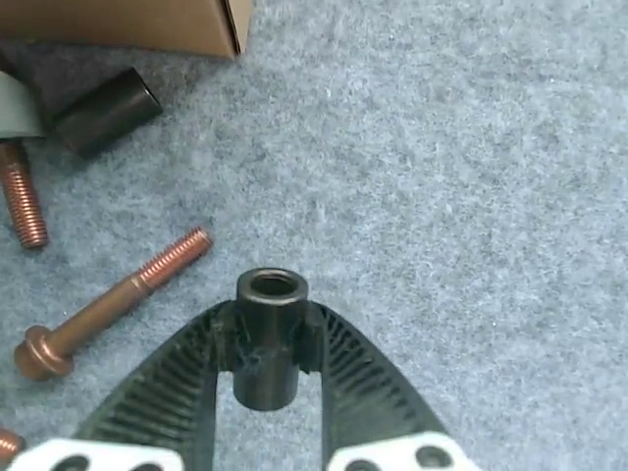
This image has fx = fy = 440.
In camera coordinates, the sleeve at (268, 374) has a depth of 11 centimeters.
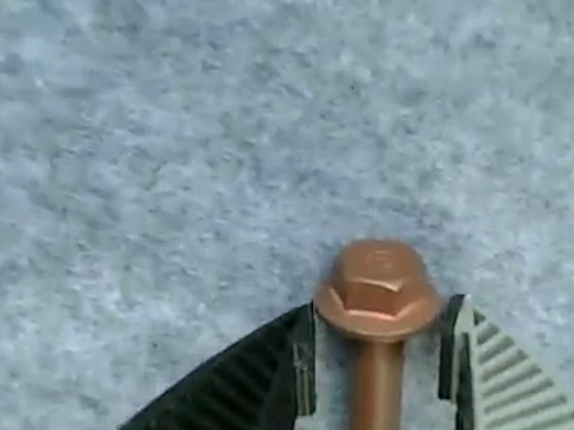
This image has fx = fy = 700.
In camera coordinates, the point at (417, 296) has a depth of 11 centimeters.
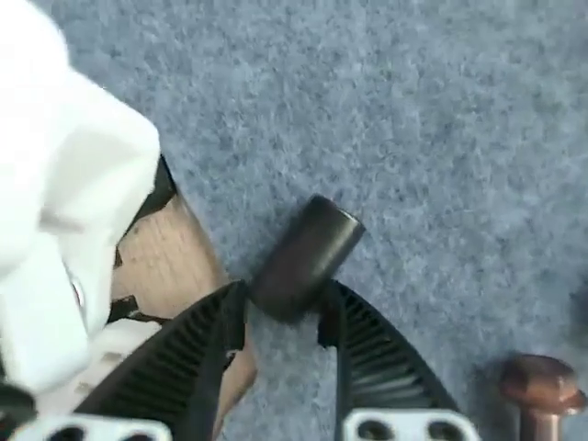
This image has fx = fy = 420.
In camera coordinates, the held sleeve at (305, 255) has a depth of 12 centimeters.
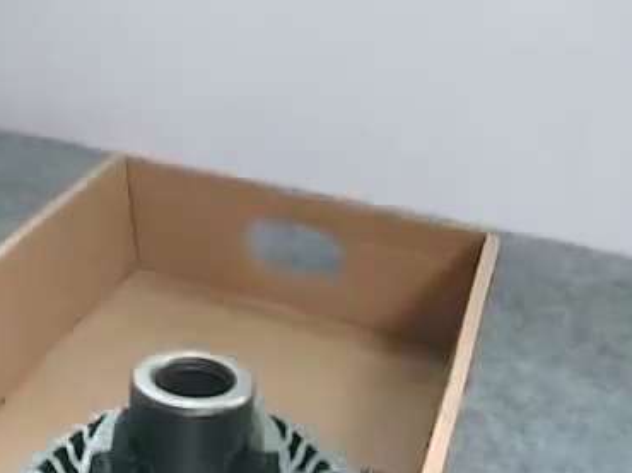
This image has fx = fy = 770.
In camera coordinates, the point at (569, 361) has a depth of 38 centimeters.
